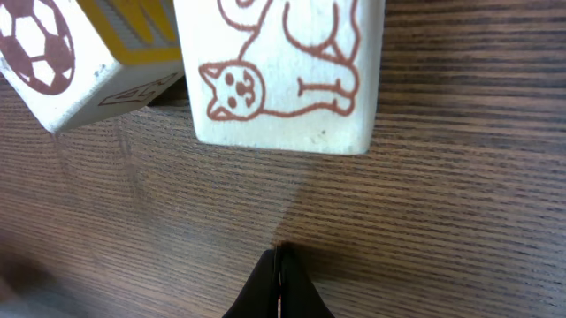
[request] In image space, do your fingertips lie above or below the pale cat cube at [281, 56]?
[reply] In the image, the fingertips are below the pale cat cube at [281, 56].
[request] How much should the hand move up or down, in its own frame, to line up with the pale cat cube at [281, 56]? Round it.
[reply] That's 7 cm up, gripper frame.
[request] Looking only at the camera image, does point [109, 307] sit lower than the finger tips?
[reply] Yes.
